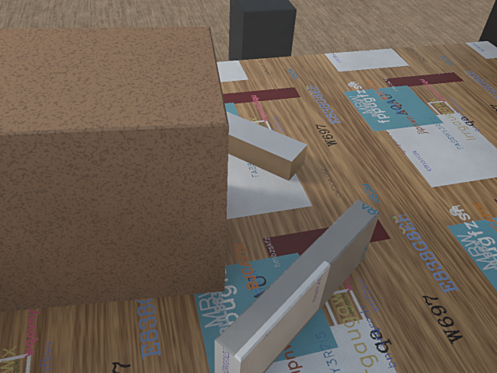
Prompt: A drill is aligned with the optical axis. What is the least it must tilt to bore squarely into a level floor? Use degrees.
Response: 47 degrees

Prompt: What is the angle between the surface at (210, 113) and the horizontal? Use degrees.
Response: 0 degrees

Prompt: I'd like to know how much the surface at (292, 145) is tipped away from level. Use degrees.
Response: 0 degrees

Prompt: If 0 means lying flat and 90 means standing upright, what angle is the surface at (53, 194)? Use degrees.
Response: 90 degrees

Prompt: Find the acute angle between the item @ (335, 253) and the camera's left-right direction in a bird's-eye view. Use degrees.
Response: 49 degrees

